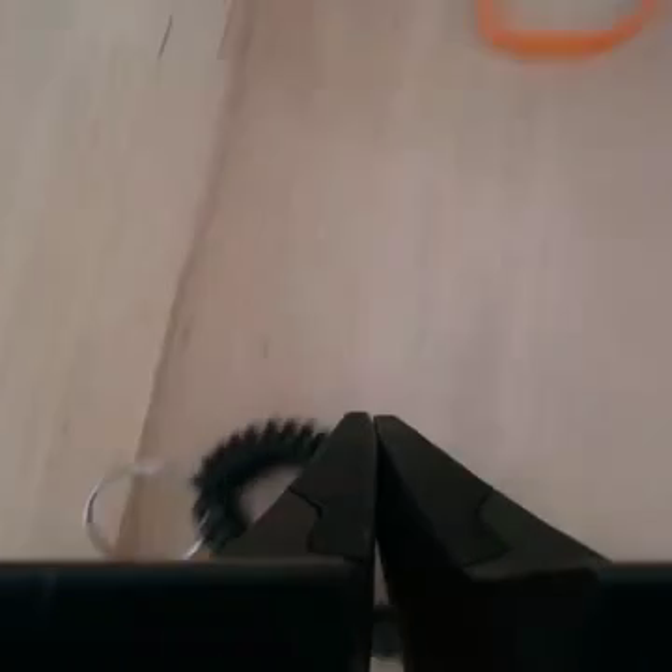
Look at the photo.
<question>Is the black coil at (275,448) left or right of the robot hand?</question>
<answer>left</answer>
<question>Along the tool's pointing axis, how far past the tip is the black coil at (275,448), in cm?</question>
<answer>1.5</answer>
